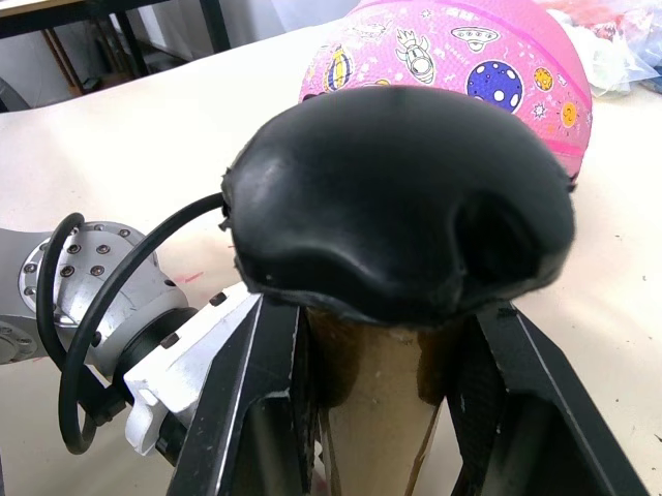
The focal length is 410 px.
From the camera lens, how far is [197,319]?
0.501 ft

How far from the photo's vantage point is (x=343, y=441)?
0.082 m

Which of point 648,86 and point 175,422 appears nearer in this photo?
point 175,422

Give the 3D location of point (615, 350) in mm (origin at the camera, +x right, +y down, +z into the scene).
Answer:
(152, 55, 208)

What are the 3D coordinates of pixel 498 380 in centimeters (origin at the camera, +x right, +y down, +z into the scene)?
(2.6, 2.0, 6.0)

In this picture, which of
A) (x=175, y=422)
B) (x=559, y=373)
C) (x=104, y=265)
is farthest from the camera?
(x=104, y=265)

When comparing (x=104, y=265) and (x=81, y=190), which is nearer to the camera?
(x=104, y=265)

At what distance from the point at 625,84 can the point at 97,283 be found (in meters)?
0.522

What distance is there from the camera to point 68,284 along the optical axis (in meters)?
0.177

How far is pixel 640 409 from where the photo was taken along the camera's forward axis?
18.5 centimetres

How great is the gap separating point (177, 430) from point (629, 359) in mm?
219

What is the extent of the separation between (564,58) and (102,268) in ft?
0.742

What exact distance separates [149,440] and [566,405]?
145mm

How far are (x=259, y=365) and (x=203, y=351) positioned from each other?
0.086 m

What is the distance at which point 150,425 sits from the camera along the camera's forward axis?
0.145 m

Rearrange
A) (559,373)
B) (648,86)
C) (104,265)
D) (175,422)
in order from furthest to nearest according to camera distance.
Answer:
(648,86) > (104,265) > (175,422) > (559,373)

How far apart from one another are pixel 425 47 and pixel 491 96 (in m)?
0.034

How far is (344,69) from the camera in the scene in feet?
0.586

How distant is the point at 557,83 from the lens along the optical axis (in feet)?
0.551

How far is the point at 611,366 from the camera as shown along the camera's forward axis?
0.663 feet

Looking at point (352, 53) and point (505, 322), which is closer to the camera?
point (505, 322)

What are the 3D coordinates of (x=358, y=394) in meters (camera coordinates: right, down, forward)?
(0.005, 0.025, 0.069)

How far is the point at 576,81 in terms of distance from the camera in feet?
0.576
